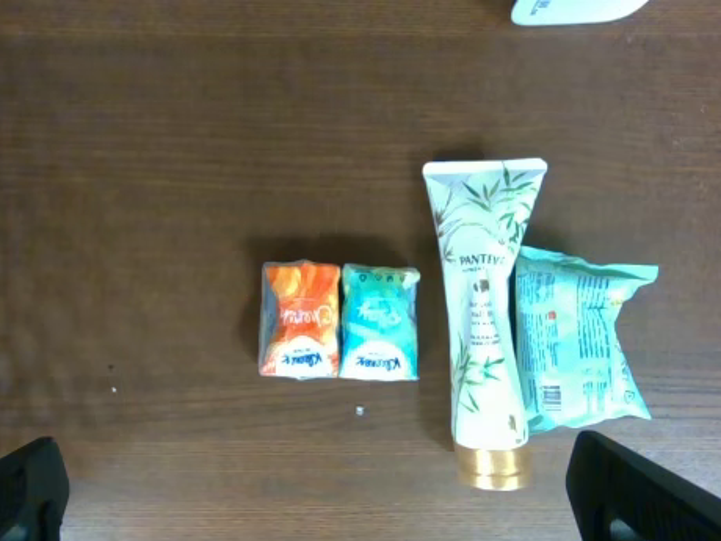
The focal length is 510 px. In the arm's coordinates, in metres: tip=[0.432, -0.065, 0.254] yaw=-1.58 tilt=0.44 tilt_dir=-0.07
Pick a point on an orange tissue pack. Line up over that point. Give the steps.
Orange tissue pack: pixel (300, 312)
Spot straight below the gripper: (310, 329)
Error right in the image ~ -0.006 m
Error up in the image ~ 0.011 m
Image right, in the arm's axes = (cos(yaw), sin(yaw)) = (cos(-1.58), sin(-1.58)) = (-0.009, -1.000)
Image up, in the arm's axes = (-sin(yaw), cos(yaw)) = (1.000, -0.009)
Move = error right * image right + error up * image up = -0.006 * (-0.009, -1.000) + 0.011 * (1.000, -0.009) = (0.011, 0.006) m
Target = tip + move = (0.432, -0.065) + (0.011, 0.006) = (0.443, -0.059) m
Length of the move = sqrt(0.011**2 + 0.006**2) = 0.013 m
Lined up to begin with (within 0.02 m)? 0.013 < 0.02, so yes
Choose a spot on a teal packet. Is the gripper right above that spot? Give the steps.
Teal packet: pixel (380, 289)
Spot straight below the gripper: (310, 329)
Error right in the image ~ 0.045 m
Error up in the image ~ 0.026 m
Image right, in the arm's axes = (cos(yaw), sin(yaw)) = (cos(-1.58), sin(-1.58)) = (-0.009, -1.000)
Image up, in the arm's axes = (-sin(yaw), cos(yaw)) = (1.000, -0.009)
Move = error right * image right + error up * image up = 0.045 * (-0.009, -1.000) + 0.026 * (1.000, -0.009) = (0.026, -0.045) m
Target = tip + move = (0.432, -0.065) + (0.026, -0.045) = (0.458, -0.110) m
Length of the move = sqrt(0.026**2 + (-0.045)**2) = 0.052 m
Lined up (within 0.02 m)? 0.052 >= 0.02, so no
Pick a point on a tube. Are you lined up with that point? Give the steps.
Tube: pixel (481, 190)
Spot straight below the gripper: (310, 329)
Error right in the image ~ 0.108 m
Error up in the image ~ 0.089 m
Image right, in the arm's axes = (cos(yaw), sin(yaw)) = (cos(-1.58), sin(-1.58)) = (-0.009, -1.000)
Image up, in the arm's axes = (-sin(yaw), cos(yaw)) = (1.000, -0.009)
Move = error right * image right + error up * image up = 0.108 * (-0.009, -1.000) + 0.089 * (1.000, -0.009) = (0.088, -0.109) m
Target = tip + move = (0.432, -0.065) + (0.088, -0.109) = (0.520, -0.174) m
Length of the move = sqrt(0.088**2 + (-0.109)**2) = 0.140 m
Lined up (within 0.02 m)? 0.140 >= 0.02, so no
